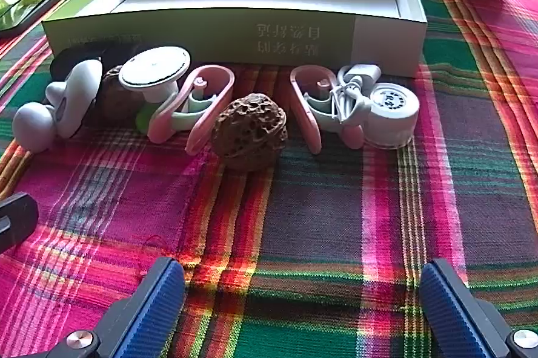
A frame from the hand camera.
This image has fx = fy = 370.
> If the image were mistakenly rotated a full 360 degrees, which side of centre would the small white cap seen at (391, 125) land on, left or right?
Right.
> To touch the walnut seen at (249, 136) and then the small white cap seen at (391, 125), should the gripper travel to the right or left?
Right.
